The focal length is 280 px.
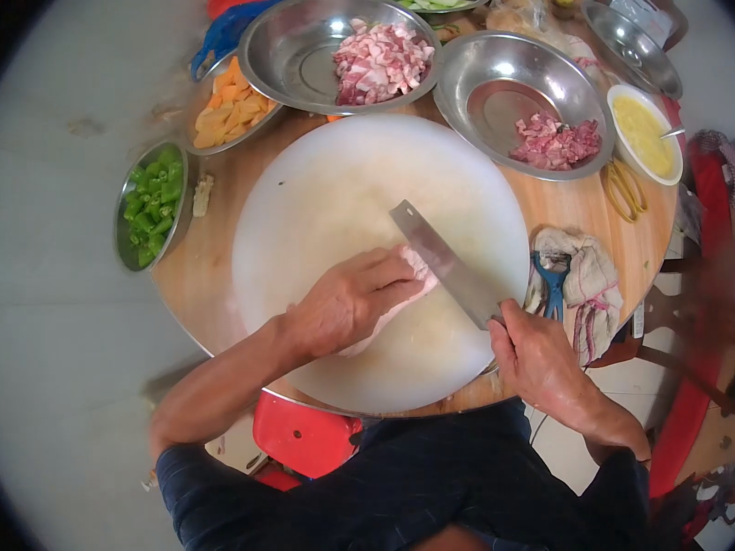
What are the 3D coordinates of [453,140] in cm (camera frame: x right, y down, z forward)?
(11.8, -19.0, 35.2)

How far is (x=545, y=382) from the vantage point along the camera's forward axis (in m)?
0.210

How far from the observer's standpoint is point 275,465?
0.969 m

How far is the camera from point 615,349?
0.584 meters

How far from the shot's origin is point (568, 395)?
0.203 metres

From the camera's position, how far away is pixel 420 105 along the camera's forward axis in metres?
0.389

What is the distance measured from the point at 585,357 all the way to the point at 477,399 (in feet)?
0.600

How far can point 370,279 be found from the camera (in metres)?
0.274

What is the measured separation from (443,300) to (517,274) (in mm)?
103

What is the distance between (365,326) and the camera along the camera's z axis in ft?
0.895

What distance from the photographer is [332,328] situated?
0.270 metres

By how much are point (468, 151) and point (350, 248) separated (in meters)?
0.212

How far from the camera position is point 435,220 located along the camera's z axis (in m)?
0.354

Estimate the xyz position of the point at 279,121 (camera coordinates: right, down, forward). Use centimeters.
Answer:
(-16.9, -28.7, 45.5)

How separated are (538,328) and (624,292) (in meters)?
0.267

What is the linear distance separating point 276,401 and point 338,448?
0.220 m

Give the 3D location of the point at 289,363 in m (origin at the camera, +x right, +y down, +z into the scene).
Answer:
(-0.081, 0.090, 0.274)

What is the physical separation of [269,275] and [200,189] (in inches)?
9.14
